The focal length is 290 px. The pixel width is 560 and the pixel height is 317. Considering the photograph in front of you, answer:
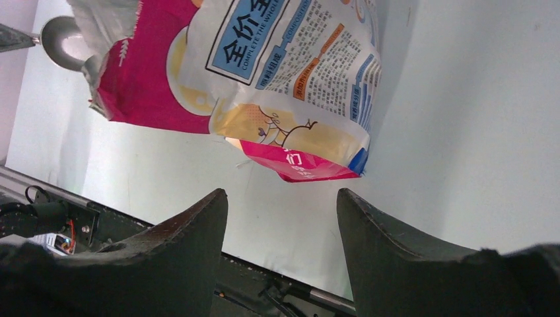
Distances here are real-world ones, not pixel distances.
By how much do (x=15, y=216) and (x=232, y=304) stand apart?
1.354 feet

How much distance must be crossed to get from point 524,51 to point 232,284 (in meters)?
0.50

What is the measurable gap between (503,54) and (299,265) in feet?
1.23

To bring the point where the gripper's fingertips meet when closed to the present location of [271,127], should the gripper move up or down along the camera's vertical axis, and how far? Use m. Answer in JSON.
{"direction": "up", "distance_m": 0.042}

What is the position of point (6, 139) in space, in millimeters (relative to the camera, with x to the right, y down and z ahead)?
(-699, -49, 711)

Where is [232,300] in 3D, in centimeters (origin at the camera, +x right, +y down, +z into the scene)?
(-7.8, 22.2, 44.1)

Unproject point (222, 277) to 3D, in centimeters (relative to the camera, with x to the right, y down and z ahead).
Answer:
(-9.5, 19.0, 45.2)

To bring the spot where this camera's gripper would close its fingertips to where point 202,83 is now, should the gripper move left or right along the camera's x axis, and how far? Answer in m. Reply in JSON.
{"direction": "left", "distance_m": 0.047}

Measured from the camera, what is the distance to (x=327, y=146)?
0.24 meters

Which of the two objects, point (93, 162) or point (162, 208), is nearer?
point (162, 208)

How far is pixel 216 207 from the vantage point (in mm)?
127

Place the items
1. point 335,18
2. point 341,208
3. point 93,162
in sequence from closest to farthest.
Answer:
point 341,208 → point 335,18 → point 93,162

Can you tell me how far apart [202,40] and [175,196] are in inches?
15.53

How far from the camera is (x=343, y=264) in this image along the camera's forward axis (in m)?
0.39

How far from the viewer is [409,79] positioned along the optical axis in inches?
14.63

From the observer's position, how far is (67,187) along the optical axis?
2.003 feet

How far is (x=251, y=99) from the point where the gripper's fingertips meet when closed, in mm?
83

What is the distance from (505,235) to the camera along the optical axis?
0.32 meters

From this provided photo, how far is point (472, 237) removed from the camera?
1.098ft

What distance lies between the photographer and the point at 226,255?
1.496ft

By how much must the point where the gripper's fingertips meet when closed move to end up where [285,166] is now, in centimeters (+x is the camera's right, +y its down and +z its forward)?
(0.4, -1.0, 17.1)

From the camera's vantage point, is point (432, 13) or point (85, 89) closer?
point (432, 13)

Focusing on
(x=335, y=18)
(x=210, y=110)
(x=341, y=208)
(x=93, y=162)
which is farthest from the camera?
(x=93, y=162)

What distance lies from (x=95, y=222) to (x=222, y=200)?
560 mm

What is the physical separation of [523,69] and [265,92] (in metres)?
0.32

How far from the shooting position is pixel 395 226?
0.09 metres

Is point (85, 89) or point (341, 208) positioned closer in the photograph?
point (341, 208)
